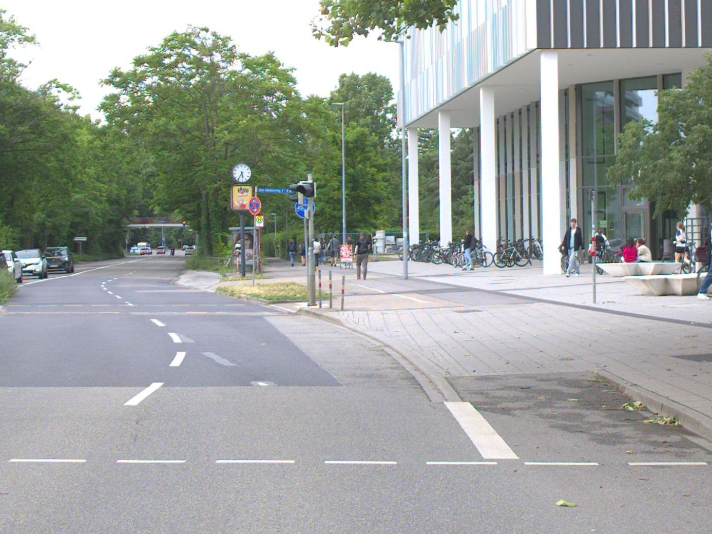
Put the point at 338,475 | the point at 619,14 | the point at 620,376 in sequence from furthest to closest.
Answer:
1. the point at 619,14
2. the point at 620,376
3. the point at 338,475

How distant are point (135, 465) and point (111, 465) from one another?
0.53 feet

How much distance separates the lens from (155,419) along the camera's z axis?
591 inches

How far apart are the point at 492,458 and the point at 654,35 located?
52.9m

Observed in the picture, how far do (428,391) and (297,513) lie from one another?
8.51 meters

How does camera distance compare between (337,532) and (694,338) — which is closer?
(337,532)

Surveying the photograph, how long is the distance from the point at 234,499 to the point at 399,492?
106cm

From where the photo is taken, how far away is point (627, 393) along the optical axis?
17.8 metres

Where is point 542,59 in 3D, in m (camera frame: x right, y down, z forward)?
(7.18, -7.92, 67.62)

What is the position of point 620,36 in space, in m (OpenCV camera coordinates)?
(9.54, -8.26, 63.44)

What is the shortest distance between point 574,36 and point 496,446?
51455 mm

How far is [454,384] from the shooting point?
1882cm

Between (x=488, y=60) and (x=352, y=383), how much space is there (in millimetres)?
58157

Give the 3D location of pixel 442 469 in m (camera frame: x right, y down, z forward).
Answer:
(0.59, 1.37, 11.99)

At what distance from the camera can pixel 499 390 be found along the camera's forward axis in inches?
711

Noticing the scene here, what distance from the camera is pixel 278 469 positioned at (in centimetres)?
1181

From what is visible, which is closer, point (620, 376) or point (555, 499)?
point (555, 499)

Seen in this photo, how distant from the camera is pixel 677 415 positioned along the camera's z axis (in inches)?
616

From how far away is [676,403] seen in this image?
15817mm

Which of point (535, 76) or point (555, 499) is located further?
point (535, 76)

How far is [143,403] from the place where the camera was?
16.5 meters

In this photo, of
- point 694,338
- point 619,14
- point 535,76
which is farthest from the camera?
point 535,76

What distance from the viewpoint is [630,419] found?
1546 centimetres
